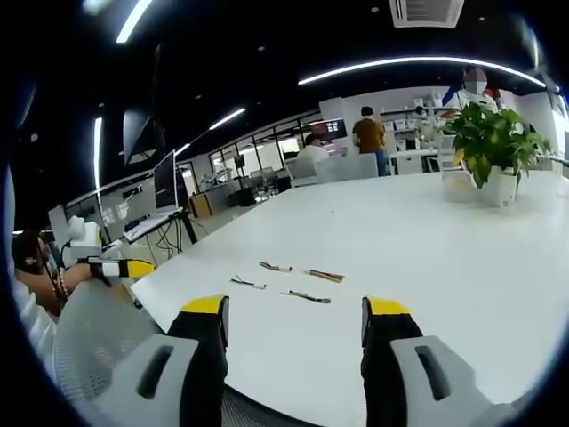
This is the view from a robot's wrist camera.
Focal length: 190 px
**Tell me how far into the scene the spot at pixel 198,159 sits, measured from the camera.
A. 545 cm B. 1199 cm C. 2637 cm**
A

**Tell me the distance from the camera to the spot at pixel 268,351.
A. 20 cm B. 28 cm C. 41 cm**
A

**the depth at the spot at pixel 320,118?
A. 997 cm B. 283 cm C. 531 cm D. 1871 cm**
C

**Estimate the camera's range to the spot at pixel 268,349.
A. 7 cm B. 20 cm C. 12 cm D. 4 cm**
B

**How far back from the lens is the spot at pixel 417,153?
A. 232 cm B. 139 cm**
A

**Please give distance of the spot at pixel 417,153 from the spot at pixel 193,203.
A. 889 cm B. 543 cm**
B

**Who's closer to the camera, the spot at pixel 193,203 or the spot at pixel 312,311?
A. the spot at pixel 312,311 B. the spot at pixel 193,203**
A

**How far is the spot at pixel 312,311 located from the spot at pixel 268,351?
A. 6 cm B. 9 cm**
B

